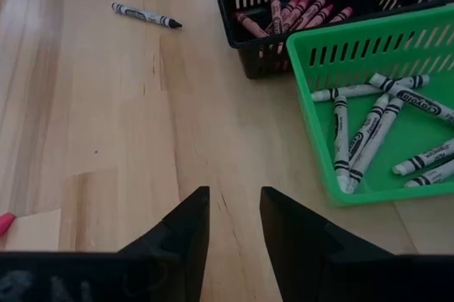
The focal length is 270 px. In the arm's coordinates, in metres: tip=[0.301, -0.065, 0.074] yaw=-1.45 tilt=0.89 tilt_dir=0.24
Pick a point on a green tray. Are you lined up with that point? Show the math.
Green tray: at (396, 110)
Spot straight below the gripper: (247, 243)
Gap right in the picture ~ 0.111 m
Gap up in the picture ~ 0.085 m
Picture right, in the arm's axes = (cos(yaw), sin(yaw)) = (cos(-1.45), sin(-1.45)) = (0.121, -0.993)
Picture up, in the arm's axes = (-sin(yaw), cos(yaw)) = (0.993, 0.121)
Move = gap right * picture right + gap up * picture up = 0.111 * (0.121, -0.993) + 0.085 * (0.993, 0.121) = (0.098, -0.100) m
New position = tip + move = (0.301, -0.065) + (0.098, -0.100) = (0.399, -0.165) m
Distance to move = sqrt(0.098**2 + (-0.100)**2) = 0.140 m
Lined up (within 0.02 m)? 0.140 >= 0.02, so no
